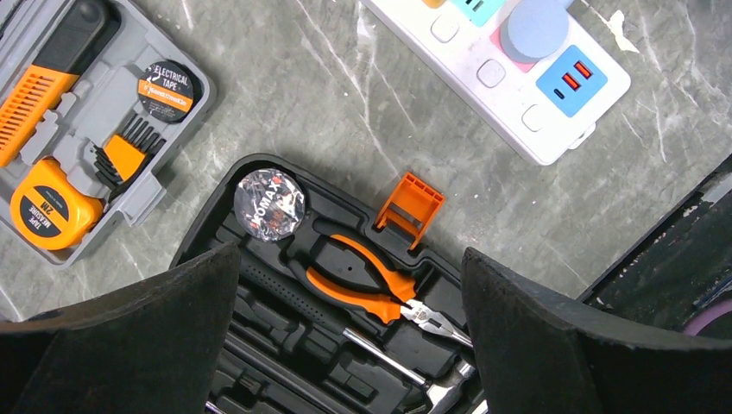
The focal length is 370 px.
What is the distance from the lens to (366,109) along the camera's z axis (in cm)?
28.2

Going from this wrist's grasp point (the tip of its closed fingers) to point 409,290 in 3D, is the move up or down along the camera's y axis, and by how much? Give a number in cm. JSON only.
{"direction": "down", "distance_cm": 4.3}

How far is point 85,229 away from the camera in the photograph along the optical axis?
28.9 centimetres

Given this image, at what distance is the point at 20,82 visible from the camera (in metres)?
0.271

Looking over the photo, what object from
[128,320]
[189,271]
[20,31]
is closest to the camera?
[128,320]

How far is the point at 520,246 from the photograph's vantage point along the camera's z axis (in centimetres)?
29.2

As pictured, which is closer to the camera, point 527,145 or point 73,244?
point 527,145

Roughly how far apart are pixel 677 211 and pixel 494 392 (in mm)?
266

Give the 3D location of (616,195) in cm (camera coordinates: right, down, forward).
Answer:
(19.1, -1.1, 28.0)

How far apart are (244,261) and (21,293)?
0.729 feet

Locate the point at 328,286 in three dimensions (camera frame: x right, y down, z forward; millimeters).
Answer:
(-27, 58, 280)

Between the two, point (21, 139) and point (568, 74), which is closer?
point (568, 74)

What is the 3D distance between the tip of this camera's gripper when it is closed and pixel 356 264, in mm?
134

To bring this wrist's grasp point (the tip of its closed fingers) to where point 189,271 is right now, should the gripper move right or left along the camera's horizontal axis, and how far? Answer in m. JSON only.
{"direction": "left", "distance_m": 0.045}

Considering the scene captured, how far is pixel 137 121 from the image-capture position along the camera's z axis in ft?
0.922

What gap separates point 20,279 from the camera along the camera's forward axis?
0.328 meters

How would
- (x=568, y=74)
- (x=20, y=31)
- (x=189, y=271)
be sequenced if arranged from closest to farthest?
(x=189, y=271) < (x=568, y=74) < (x=20, y=31)

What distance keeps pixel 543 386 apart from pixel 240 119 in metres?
0.272

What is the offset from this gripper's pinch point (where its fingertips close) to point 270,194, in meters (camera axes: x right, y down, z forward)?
(-0.062, -0.028, 0.119)

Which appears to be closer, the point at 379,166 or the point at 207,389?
the point at 207,389

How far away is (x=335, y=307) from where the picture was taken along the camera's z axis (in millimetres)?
294

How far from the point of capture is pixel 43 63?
10.55 inches

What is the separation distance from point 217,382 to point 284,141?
21.1 centimetres

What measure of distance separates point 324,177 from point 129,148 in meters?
0.150

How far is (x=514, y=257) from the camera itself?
0.965 feet

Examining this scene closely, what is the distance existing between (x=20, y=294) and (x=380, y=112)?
1.171 ft

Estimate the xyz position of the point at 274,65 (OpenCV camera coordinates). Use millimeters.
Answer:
(-69, -108, 281)
